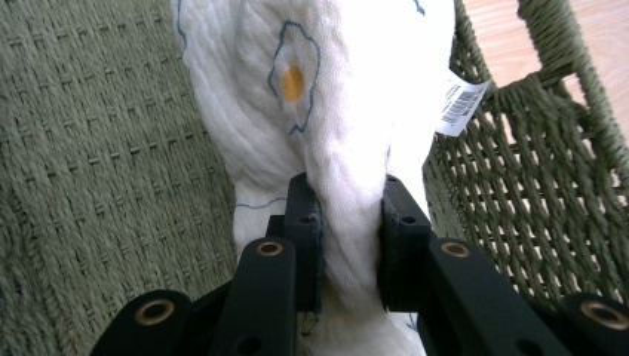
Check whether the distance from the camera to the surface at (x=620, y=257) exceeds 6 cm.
yes

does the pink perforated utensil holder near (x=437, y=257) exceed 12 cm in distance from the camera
I don't see any pink perforated utensil holder in this image.

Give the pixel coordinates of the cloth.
(x=327, y=95)

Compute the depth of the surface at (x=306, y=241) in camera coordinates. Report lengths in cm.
approximately 7.7 cm

